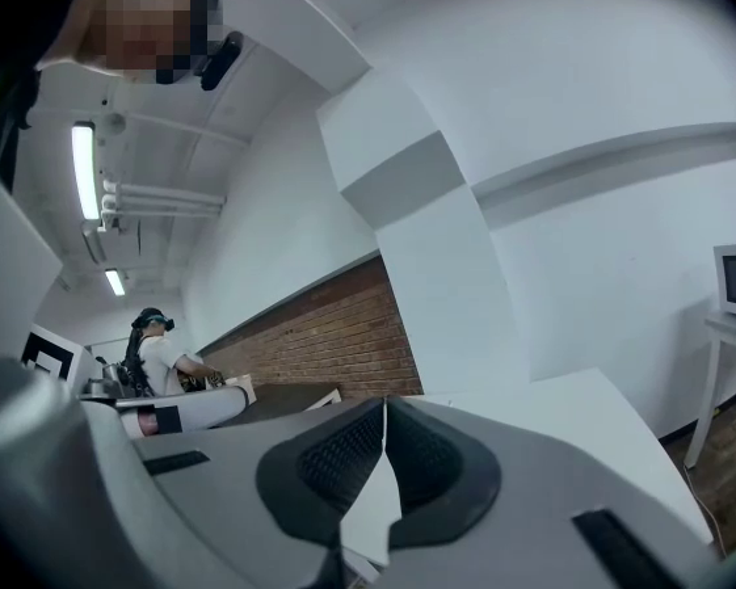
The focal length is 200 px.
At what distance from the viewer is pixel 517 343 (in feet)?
1.731

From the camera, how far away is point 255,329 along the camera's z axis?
1.873 metres

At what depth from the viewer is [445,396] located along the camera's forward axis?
65.3 centimetres

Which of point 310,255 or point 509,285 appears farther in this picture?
point 310,255

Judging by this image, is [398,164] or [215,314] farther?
[215,314]

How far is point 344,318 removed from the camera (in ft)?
3.866

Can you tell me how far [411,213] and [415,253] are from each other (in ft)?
0.512

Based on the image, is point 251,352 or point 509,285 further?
point 251,352

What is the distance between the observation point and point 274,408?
1.085 metres

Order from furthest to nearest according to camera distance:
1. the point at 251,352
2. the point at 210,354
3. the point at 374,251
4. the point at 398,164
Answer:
the point at 210,354, the point at 251,352, the point at 374,251, the point at 398,164

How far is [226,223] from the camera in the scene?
1.795 meters

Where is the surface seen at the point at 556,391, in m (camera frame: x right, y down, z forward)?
(0.558, 0.294, 0.402)

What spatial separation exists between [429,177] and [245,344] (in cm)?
237.4

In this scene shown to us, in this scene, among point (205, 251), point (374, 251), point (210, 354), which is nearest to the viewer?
point (374, 251)

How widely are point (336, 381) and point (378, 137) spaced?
134.8 centimetres

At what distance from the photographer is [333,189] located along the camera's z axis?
0.968 meters

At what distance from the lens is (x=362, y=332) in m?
1.112

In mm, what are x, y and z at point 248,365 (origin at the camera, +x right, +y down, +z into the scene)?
(-1419, 824, 2103)

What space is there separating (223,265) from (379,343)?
188.9cm

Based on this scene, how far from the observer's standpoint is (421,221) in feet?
2.228

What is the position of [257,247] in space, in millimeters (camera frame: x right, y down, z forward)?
(-854, -363, 1424)

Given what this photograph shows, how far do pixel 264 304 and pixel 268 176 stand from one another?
97.8 centimetres

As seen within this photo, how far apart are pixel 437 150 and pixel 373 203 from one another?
0.955ft
